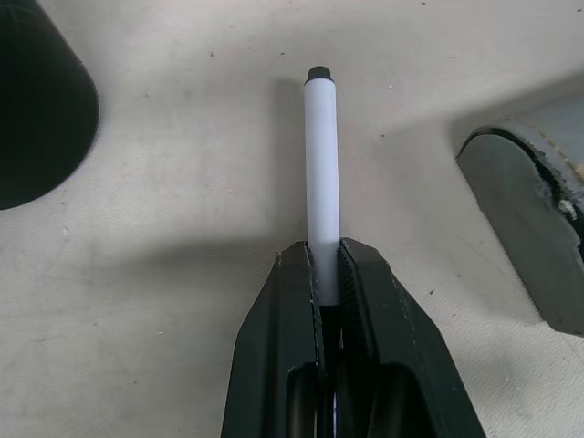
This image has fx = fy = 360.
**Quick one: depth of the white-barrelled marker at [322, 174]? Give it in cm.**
About 9.9 cm.

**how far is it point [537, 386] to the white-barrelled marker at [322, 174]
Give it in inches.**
About 3.2 in.

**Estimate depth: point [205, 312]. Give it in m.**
About 0.098 m.

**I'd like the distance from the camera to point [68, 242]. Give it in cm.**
About 10.4 cm.

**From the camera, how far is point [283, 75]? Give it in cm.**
About 12.0 cm.

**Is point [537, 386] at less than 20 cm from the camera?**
Yes.

